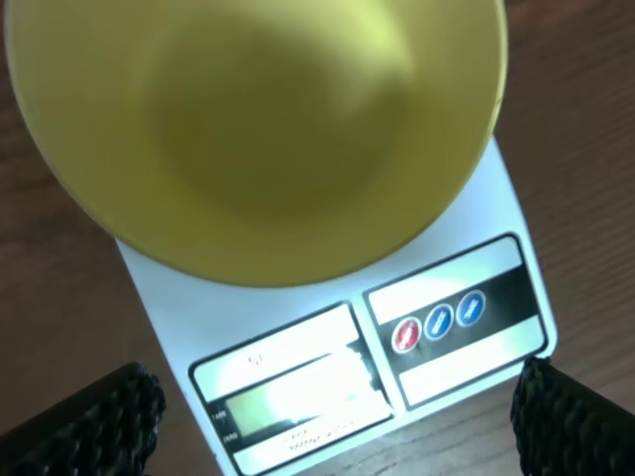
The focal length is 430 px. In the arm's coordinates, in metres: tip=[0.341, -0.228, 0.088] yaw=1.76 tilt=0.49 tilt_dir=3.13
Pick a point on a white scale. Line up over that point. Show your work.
White scale: pixel (315, 364)
Going straight down, the gripper lands at: (317, 328)
Error right in the picture: about -0.001 m
Error up in the picture: about -0.015 m
Picture right, in the arm's axes = (cos(yaw), sin(yaw)) = (cos(1.76), sin(1.76)) = (-0.188, 0.982)
Picture up, in the arm's axes = (-sin(yaw), cos(yaw)) = (-0.982, -0.188)
Move = error right * picture right + error up * picture up = -0.001 * (-0.188, 0.982) + (-0.015) * (-0.982, -0.188) = (0.015, 0.002) m
Target = tip + move = (0.341, -0.228) + (0.015, 0.002) = (0.356, -0.226) m
Length of the move = sqrt(0.015^2 + 0.002^2) = 0.015 m
Lined up to begin with (within 0.02 m)? 0.015 < 0.02, so yes
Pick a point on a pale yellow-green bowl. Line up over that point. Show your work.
Pale yellow-green bowl: pixel (262, 130)
Going straight down, the gripper lands at: (317, 328)
Error right in the picture: about -0.021 m
Error up in the picture: about 0.070 m
Picture right, in the arm's axes = (cos(yaw), sin(yaw)) = (cos(1.76), sin(1.76)) = (-0.188, 0.982)
Picture up, in the arm's axes = (-sin(yaw), cos(yaw)) = (-0.982, -0.188)
Move = error right * picture right + error up * picture up = -0.021 * (-0.188, 0.982) + 0.070 * (-0.982, -0.188) = (-0.065, -0.034) m
Target = tip + move = (0.341, -0.228) + (-0.065, -0.034) = (0.276, -0.262) m
Length of the move = sqrt((-0.065)^2 + (-0.034)^2) = 0.073 m
Lined up to begin with (within 0.02 m)? 0.073 >= 0.02, so no
